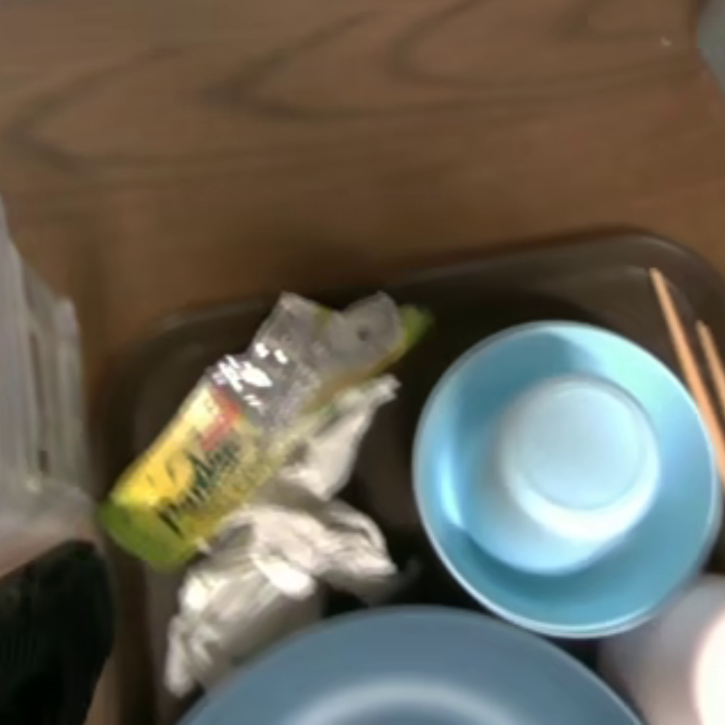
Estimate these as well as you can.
The small light-blue bowl located at (591, 602) is approximately 120 mm in width.
Comparing the small white cup located at (566, 481) and the brown serving tray, the more distant object is the brown serving tray.
In reality, the small white cup located at (566, 481) is 54 mm wide.
The segment joining the brown serving tray located at (582, 280) and the small light-blue bowl located at (591, 602) has a length of 158 mm.
